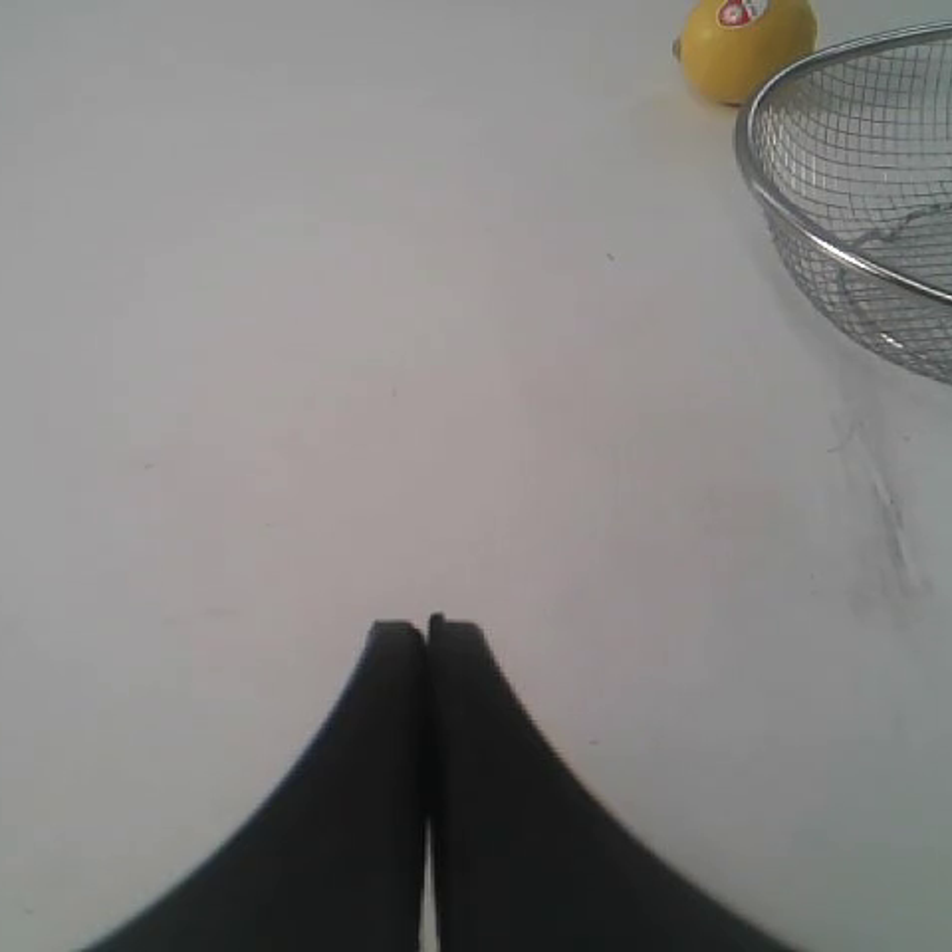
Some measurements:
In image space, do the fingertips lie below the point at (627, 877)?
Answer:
no
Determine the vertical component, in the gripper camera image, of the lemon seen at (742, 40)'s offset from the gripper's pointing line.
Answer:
82mm up
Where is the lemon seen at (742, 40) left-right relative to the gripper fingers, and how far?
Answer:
151mm to the right
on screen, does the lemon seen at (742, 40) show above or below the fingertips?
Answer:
above
